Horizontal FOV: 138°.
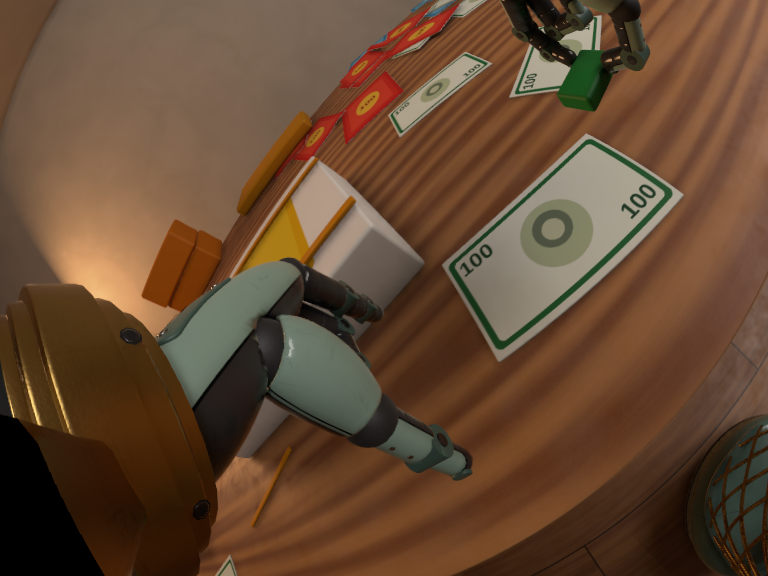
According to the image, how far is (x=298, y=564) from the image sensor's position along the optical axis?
29.0cm

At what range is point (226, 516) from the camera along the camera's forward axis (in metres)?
0.446

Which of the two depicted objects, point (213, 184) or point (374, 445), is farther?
point (213, 184)

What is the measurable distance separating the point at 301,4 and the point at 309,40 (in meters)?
0.239

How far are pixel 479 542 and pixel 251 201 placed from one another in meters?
1.230

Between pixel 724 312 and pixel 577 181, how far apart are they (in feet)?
0.588

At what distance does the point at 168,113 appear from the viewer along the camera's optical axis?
1307mm

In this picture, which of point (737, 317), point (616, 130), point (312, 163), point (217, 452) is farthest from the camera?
point (312, 163)

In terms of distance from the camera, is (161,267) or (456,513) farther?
(161,267)

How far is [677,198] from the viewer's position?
0.571ft

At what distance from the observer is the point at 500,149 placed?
0.345 m

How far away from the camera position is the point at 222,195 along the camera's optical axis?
1.722 m

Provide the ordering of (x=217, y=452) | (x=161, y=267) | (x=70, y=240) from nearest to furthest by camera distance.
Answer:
(x=217, y=452) → (x=161, y=267) → (x=70, y=240)

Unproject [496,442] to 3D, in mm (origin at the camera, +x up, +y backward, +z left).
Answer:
(-122, -221, -89)

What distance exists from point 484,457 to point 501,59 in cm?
57.7

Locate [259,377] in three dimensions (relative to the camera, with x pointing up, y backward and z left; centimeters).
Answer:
(-2.0, -6.5, 2.8)

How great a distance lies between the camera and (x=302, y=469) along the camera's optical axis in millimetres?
360

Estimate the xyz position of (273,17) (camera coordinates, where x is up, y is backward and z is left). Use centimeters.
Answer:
(148.6, -122.5, 60.7)

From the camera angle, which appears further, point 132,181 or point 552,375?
point 132,181

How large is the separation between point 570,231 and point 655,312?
0.104 meters

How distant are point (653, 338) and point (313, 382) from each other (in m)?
0.227

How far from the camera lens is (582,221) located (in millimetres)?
237

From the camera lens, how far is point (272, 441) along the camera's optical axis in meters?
0.432
